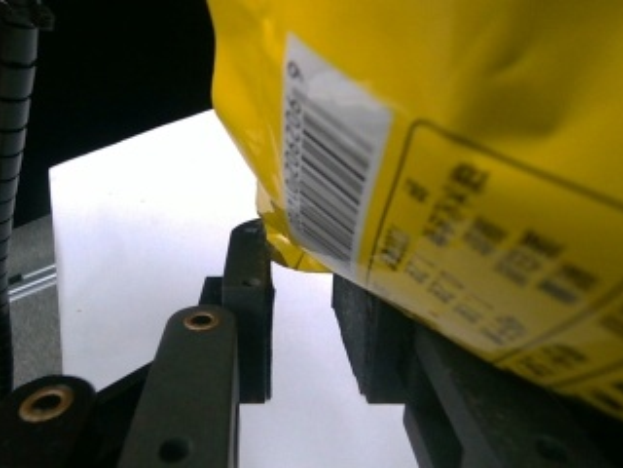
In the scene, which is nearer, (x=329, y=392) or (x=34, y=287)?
(x=329, y=392)

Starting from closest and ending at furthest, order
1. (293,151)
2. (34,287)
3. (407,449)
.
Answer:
1. (293,151)
2. (407,449)
3. (34,287)

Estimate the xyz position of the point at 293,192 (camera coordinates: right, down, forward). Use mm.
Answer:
(-3, -7, 69)

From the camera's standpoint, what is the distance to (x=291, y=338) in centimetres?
22.6

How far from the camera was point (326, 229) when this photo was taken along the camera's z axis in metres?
0.069

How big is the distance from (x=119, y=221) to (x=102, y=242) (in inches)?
0.83

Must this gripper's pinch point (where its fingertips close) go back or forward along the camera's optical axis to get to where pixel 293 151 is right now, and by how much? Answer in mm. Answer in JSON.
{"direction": "back", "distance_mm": 50}

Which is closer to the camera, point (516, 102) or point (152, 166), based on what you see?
point (516, 102)

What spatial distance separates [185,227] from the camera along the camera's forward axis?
28.5 cm

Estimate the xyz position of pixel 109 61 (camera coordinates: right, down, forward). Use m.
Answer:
(-0.416, -0.356, 0.832)

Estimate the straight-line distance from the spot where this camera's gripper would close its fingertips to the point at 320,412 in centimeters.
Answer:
11.5

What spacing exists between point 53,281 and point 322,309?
3.619 ft

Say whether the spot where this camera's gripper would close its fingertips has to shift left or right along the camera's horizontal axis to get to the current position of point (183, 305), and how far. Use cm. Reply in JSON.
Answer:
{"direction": "left", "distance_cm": 7.3}

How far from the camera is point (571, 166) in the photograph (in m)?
0.042

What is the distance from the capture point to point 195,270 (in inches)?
10.28

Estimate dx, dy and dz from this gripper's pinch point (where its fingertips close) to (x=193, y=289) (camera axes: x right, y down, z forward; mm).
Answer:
(-69, 25, 139)

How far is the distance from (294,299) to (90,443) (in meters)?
0.188

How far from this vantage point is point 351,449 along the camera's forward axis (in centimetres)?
18.7

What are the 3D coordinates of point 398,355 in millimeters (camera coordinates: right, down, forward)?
(16, 24, 84)

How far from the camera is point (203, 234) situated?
28.0 centimetres

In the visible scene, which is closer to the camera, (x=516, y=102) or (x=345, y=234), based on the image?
(x=516, y=102)

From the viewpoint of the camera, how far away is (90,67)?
832 mm

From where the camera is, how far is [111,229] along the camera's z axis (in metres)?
0.289

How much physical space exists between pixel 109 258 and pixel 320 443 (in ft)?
0.588

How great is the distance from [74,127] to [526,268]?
1062 millimetres

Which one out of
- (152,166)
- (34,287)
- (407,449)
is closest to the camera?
(407,449)
